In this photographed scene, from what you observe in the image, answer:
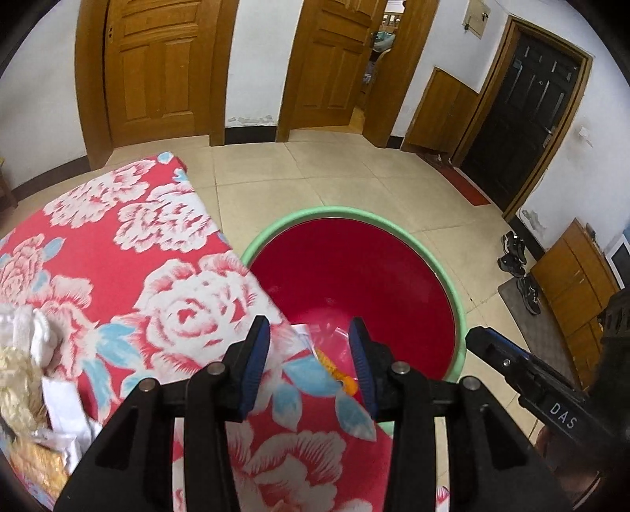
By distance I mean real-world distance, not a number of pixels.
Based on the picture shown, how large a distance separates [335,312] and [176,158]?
36.9 centimetres

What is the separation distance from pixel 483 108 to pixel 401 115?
3.297 ft

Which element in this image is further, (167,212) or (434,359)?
(434,359)

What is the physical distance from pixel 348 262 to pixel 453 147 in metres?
2.575

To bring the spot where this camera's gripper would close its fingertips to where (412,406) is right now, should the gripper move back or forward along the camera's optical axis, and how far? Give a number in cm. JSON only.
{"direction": "back", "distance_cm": 7.3}

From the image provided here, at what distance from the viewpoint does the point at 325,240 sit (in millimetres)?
305

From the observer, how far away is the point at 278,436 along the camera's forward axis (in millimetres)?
113

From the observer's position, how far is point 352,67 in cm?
155.7

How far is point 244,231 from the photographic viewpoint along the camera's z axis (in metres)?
0.955

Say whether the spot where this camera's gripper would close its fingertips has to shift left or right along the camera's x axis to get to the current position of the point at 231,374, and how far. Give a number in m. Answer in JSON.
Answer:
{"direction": "left", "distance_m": 0.028}

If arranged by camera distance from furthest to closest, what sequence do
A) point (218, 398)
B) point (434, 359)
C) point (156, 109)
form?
point (156, 109), point (434, 359), point (218, 398)

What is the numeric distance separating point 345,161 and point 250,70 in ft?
2.854

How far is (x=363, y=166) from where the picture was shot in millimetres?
1542

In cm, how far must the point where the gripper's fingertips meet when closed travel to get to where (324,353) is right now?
32.9

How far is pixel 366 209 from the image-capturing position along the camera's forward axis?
1221 millimetres

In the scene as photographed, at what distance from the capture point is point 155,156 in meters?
0.264

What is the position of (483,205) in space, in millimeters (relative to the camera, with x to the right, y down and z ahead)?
(1537, -495, 1736)

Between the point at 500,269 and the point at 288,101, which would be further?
the point at 288,101

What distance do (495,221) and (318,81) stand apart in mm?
1850

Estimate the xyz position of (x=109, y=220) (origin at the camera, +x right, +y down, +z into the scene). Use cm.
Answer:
(-21.2, -4.2, 18.4)

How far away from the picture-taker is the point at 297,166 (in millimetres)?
1364

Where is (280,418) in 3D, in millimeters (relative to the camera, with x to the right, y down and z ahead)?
(-19, 93, 121)

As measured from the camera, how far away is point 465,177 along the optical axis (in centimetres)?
203.8

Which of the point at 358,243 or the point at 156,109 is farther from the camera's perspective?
the point at 156,109

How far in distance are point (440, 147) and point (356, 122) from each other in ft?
2.961

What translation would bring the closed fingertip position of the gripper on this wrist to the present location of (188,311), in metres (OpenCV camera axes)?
(-0.087, 0.001, 0.021)

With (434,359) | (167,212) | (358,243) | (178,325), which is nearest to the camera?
(178,325)
